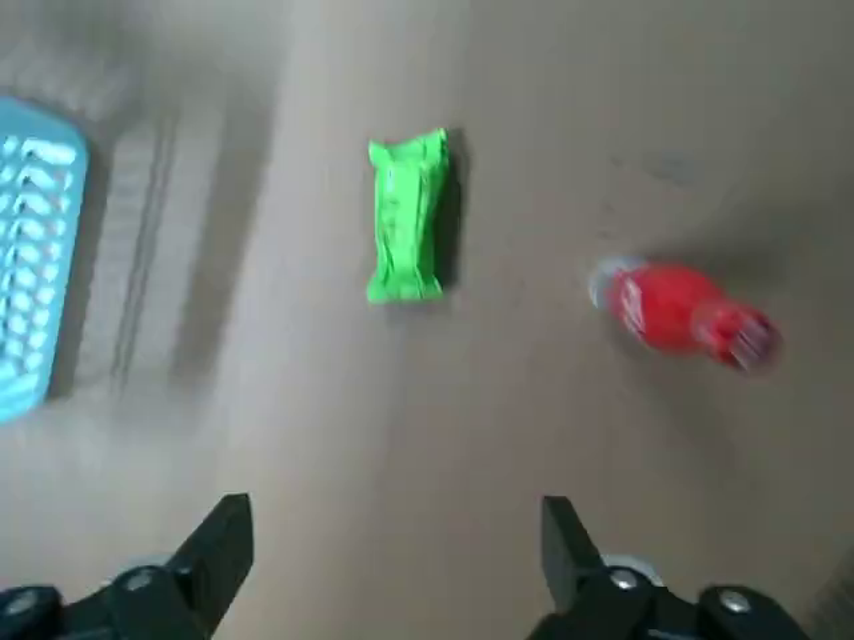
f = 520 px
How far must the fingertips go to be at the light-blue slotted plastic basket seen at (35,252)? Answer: about 38.4 cm
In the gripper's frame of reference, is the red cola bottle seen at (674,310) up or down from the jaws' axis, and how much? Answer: up 4.7 cm
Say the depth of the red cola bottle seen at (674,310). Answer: about 27.8 cm
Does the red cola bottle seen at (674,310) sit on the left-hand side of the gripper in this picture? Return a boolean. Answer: false
